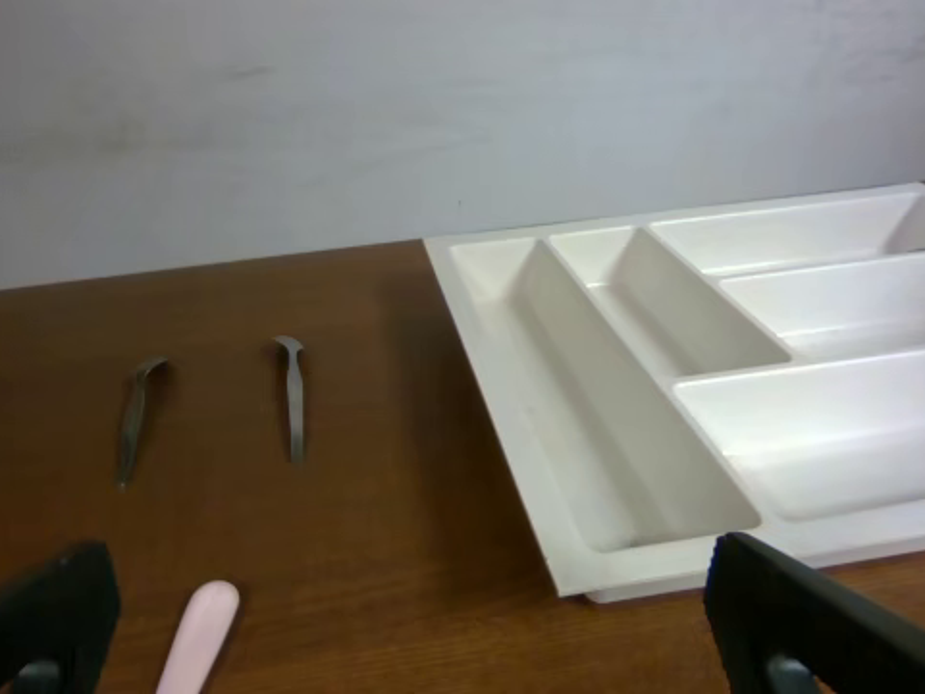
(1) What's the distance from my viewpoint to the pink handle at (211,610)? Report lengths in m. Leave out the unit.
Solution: 0.275
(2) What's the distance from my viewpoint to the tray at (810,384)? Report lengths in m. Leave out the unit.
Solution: 0.332
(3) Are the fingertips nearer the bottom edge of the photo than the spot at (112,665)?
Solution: no
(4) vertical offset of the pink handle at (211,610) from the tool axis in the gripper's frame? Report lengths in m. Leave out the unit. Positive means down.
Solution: 0.152
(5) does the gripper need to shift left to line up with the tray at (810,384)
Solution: no
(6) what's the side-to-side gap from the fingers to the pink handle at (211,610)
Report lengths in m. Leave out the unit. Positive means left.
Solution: 0.090
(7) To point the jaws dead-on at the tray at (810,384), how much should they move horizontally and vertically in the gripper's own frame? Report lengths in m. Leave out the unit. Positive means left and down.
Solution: (-0.211, 0.091)
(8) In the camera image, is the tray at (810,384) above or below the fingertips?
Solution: above
